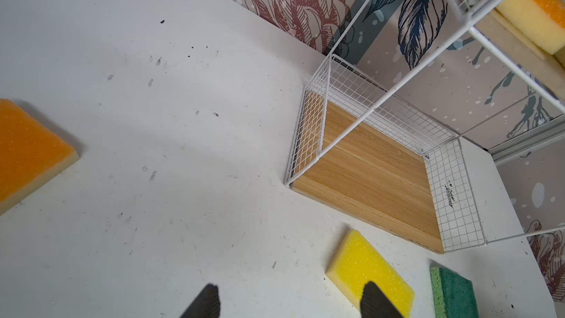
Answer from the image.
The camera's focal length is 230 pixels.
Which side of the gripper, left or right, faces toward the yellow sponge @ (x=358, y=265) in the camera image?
right
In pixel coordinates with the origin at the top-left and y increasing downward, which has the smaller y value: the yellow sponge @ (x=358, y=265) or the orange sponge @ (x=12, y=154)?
the orange sponge
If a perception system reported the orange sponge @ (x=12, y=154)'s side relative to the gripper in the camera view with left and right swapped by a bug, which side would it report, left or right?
right
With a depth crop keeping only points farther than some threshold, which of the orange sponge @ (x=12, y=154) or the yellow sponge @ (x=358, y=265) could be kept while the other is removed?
the yellow sponge
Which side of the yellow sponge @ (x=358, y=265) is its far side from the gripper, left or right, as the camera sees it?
right
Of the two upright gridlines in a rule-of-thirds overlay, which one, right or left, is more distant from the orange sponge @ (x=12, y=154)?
right
